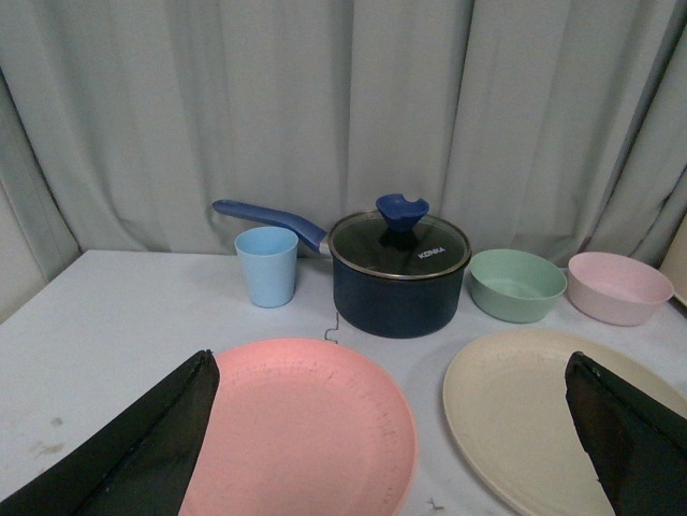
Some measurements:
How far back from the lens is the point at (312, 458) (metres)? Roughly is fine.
It's about 0.36 m away.

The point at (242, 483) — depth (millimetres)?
Looks like 345 mm.

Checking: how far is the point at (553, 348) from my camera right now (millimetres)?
Its depth is about 465 mm.

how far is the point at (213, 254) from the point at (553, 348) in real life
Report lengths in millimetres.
Just about 478 mm.

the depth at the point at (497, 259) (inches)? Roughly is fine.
The point at (497, 259) sits about 24 in away.

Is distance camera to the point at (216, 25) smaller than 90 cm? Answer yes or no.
yes

